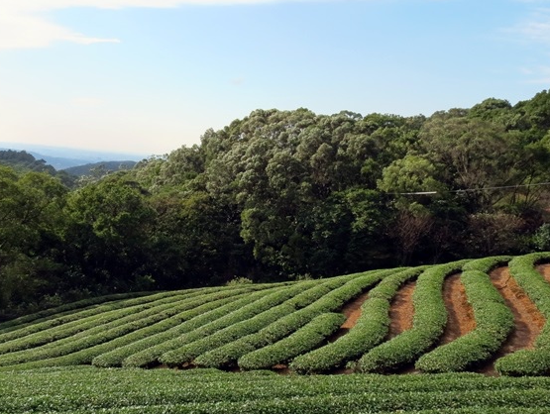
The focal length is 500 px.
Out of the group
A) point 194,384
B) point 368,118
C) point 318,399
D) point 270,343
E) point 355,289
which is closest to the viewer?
point 318,399

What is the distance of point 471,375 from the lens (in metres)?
9.93

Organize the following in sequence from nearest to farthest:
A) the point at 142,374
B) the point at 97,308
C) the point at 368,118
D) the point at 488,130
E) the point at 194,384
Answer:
the point at 194,384
the point at 142,374
the point at 97,308
the point at 488,130
the point at 368,118

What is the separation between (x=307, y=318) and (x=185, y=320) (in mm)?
5560

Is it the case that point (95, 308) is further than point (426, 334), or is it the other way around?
point (95, 308)

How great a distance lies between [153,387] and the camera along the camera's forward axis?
8820mm

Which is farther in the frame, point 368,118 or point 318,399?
point 368,118

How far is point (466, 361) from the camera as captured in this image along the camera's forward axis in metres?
11.2

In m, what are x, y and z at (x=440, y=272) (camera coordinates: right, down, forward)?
(6.77, 2.75, 21.06)

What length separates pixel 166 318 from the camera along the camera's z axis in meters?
19.7

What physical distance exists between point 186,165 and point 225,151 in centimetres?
412

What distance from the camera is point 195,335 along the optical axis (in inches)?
611

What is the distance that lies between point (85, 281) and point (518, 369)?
2528cm

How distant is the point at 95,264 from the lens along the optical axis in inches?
1196

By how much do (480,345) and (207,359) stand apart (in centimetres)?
665

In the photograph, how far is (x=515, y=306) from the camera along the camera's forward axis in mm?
16127

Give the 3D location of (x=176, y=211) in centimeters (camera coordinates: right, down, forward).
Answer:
(-657, 33, 3294)

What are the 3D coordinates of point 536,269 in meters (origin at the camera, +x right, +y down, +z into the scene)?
(10.32, 2.54, 20.51)

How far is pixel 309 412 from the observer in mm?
7211

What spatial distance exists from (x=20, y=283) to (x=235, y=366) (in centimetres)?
1763

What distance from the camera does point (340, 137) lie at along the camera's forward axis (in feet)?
109

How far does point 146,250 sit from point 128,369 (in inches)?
730

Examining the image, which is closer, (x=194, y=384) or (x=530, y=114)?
(x=194, y=384)
